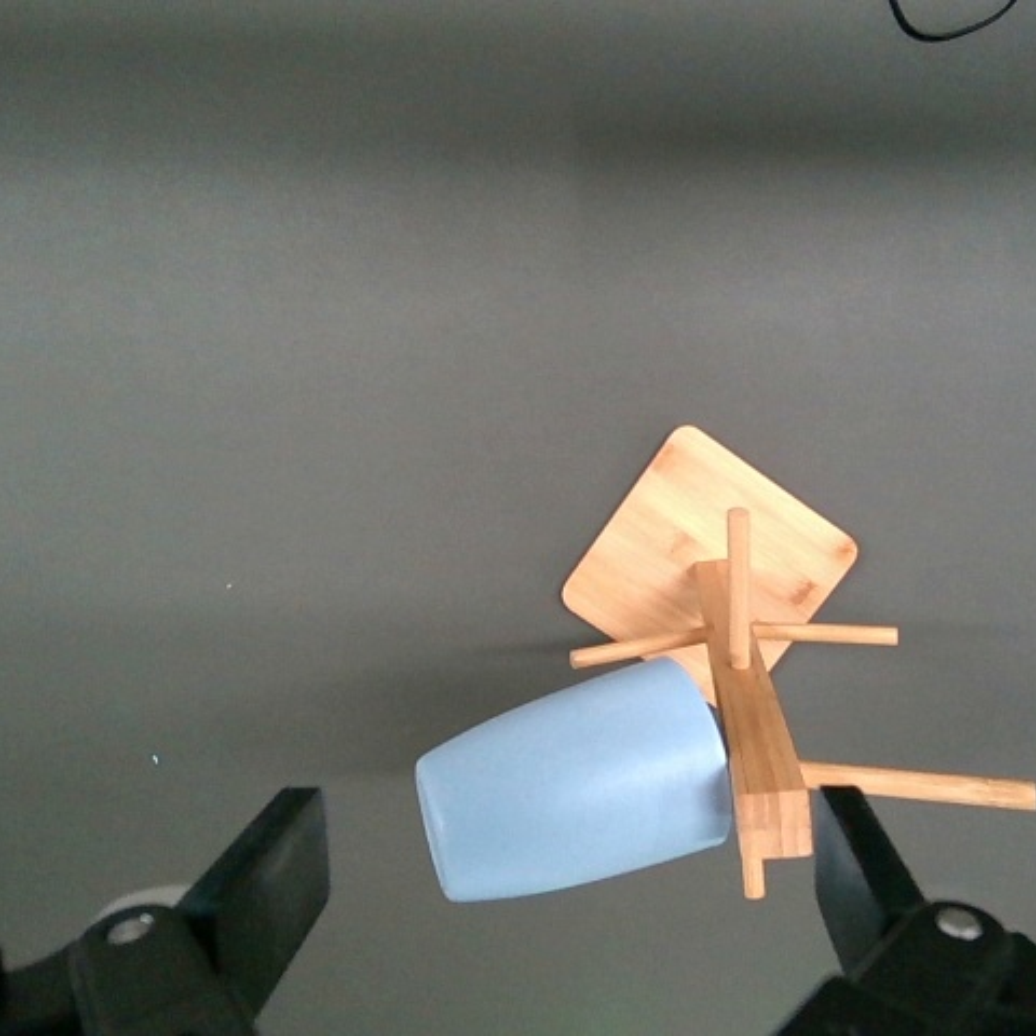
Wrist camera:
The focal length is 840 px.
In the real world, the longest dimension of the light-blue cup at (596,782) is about 0.110 meters.
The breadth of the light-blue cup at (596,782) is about 0.067 meters.
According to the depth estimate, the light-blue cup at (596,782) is 0.295 meters from the camera.
